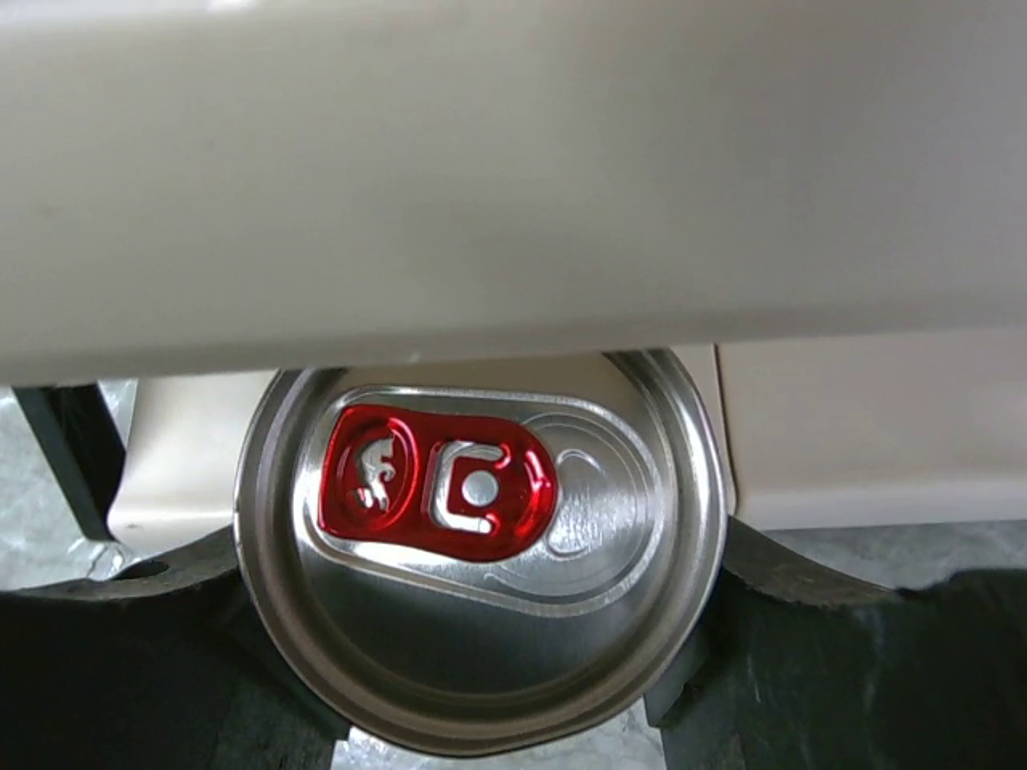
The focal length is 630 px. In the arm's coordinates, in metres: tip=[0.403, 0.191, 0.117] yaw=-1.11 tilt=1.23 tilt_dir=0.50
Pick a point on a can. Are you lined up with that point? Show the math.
Can: at (478, 544)
Going straight down, the gripper lands at: (503, 459)
Error right in the image ≈ 0.007 m (measured in the arm's xy plane; from this camera angle, the point appears left of the landing spot)
Error up in the image ≈ -0.026 m
Image right, in the arm's axes = (cos(yaw), sin(yaw)) = (cos(-1.11), sin(-1.11)) = (0.445, -0.896)
Image up, in the arm's axes = (-sin(yaw), cos(yaw)) = (0.896, 0.445)
Move = error right × image right + error up × image up = 0.007 × (0.445, -0.896) + (-0.026) × (0.896, 0.445) = (-0.020, -0.018) m
Goal = tip + move = (0.403, 0.191) + (-0.020, -0.018) = (0.383, 0.173) m
Length of the move = √((-0.020)² + (-0.018)²) = 0.027 m
Lined up (within 0.02 m)? 0.027 ≥ 0.02, so no
